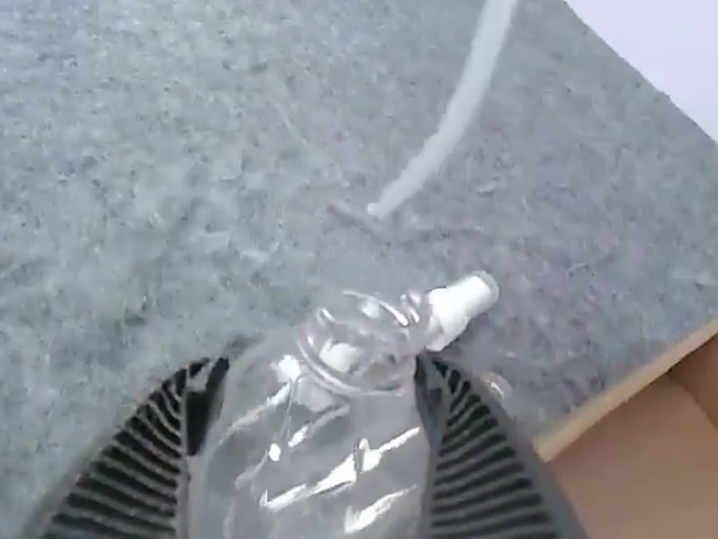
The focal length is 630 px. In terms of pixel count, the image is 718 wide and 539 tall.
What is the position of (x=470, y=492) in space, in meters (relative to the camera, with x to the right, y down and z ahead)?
(0.016, 0.033, 0.095)

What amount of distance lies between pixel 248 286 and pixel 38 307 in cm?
8.2

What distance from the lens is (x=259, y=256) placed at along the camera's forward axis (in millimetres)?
279

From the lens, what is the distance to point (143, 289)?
0.848 ft

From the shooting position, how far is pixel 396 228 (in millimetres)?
308

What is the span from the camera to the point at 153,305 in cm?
25.6

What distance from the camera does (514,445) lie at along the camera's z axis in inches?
4.00

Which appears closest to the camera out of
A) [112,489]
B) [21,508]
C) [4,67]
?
[112,489]

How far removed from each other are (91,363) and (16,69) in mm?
153

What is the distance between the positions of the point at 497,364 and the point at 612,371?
0.061 m

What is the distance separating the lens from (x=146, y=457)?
0.097 meters

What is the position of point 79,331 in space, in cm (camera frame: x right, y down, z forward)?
(-10.8, 2.4, 24.4)

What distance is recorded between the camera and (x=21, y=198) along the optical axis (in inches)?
10.39

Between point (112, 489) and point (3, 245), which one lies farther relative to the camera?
point (3, 245)

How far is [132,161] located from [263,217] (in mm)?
65

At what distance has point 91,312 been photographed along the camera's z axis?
0.816 feet

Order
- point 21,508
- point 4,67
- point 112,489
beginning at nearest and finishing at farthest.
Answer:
point 112,489 → point 21,508 → point 4,67

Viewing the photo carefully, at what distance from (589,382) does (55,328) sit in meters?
0.233

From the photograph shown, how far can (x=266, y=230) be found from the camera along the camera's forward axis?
287 mm

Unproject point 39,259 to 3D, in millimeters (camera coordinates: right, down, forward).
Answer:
(-129, -4, 253)

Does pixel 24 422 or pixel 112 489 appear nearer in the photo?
pixel 112 489

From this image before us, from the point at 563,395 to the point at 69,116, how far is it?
259 mm

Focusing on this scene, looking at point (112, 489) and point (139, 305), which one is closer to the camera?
point (112, 489)
